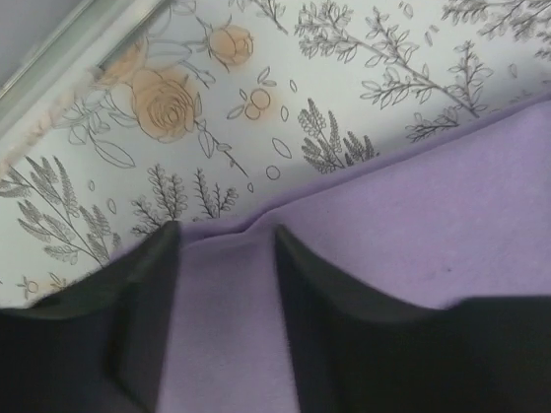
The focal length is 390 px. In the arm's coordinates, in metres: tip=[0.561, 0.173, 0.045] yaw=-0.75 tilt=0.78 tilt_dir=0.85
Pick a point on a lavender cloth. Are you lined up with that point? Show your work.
Lavender cloth: pixel (438, 222)
Going straight down, the gripper lands at: (225, 227)
Error right in the picture ≈ 0.084 m
Error up in the picture ≈ 0.004 m
Picture right, in the arm's axes = (cos(yaw), sin(yaw)) = (cos(-0.75), sin(-0.75)) = (0.732, -0.682)
Picture up, in the arm's axes = (-sin(yaw), cos(yaw)) = (0.682, 0.732)
Move = error right × picture right + error up × picture up = 0.084 × (0.732, -0.682) + 0.004 × (0.682, 0.732) = (0.064, -0.054) m
Goal = tip + move = (0.561, 0.173) + (0.064, -0.054) = (0.625, 0.119) m
Length of the move = √(0.064² + (-0.054)²) = 0.084 m
Lined up (within 0.02 m)? 0.084 ≥ 0.02, so no
